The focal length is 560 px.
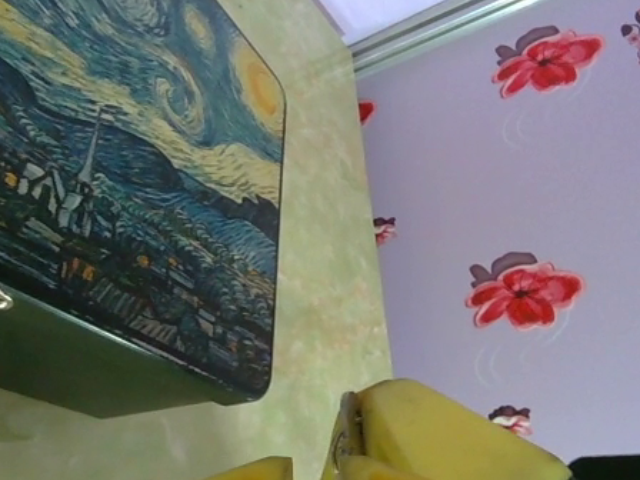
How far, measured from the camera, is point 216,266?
0.213 meters

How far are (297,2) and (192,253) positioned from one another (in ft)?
1.599

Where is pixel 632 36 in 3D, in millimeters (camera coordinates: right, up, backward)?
(344, 224, -636)

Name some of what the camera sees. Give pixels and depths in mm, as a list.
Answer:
- painted tin box (66, 146): 164 mm
- key (346, 439): 115 mm

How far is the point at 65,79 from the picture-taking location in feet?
0.558

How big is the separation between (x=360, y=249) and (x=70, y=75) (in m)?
0.439

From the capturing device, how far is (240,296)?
0.221m

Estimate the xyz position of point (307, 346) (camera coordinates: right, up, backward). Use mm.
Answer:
(-10, -84, -437)

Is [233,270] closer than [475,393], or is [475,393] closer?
[233,270]

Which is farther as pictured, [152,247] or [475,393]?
[475,393]

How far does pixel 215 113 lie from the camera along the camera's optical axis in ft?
0.790

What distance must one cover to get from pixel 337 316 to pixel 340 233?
0.305ft

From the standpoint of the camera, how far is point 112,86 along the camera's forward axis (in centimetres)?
18.8

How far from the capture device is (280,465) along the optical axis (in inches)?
3.28

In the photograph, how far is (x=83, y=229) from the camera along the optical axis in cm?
16.1

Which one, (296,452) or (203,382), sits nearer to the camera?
(203,382)

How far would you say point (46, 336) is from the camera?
0.161m

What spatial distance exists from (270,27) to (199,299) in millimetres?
398
